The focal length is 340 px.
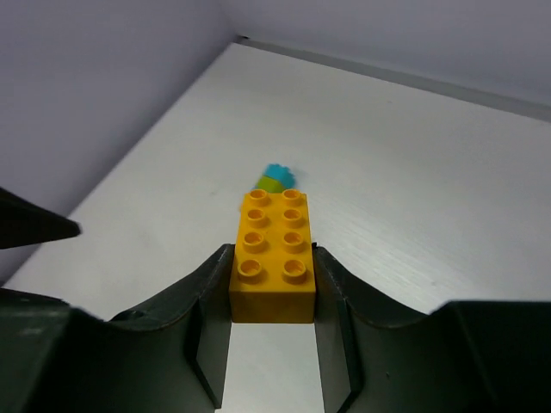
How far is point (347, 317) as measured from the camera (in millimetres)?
74

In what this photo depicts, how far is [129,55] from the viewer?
0.68 meters

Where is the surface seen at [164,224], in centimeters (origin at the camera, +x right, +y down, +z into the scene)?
(-16.7, 3.0, 52.2)

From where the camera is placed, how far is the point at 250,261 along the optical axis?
0.13m

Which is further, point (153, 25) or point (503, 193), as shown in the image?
point (153, 25)

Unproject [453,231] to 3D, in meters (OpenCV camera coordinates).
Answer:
(0.182, 0.026, 0.339)

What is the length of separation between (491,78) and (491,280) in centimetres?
25.2

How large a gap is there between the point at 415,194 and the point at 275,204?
0.871 ft

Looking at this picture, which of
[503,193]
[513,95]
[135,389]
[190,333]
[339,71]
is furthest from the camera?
[339,71]

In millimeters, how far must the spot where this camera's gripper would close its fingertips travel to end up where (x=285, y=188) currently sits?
296

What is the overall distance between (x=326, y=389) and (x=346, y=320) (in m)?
0.04

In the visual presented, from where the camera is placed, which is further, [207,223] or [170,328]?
[207,223]

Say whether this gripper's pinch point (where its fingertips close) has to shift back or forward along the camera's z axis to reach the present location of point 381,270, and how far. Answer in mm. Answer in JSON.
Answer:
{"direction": "forward", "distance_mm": 200}

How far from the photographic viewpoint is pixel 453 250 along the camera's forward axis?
33.0 centimetres

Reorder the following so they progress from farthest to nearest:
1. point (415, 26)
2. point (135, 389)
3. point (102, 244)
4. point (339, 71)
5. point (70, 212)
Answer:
point (70, 212), point (102, 244), point (339, 71), point (415, 26), point (135, 389)

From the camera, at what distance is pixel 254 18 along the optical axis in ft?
2.24

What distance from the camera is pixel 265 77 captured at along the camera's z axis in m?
0.60

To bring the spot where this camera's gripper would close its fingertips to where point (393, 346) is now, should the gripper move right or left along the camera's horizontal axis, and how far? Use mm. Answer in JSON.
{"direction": "right", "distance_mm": 16}

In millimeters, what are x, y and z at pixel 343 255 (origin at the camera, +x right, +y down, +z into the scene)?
(79, 55, 375)

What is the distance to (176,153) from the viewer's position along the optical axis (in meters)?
0.60

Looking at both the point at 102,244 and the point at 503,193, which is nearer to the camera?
the point at 503,193

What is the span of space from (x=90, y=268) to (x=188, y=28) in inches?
20.97

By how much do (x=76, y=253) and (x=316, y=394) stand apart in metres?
0.47

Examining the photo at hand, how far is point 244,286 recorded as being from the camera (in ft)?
0.40

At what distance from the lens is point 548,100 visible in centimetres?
37.2

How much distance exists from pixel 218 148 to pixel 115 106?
1.004 ft

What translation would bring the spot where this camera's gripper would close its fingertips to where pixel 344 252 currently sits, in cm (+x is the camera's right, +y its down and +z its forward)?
(8.0, 3.2, 22.7)
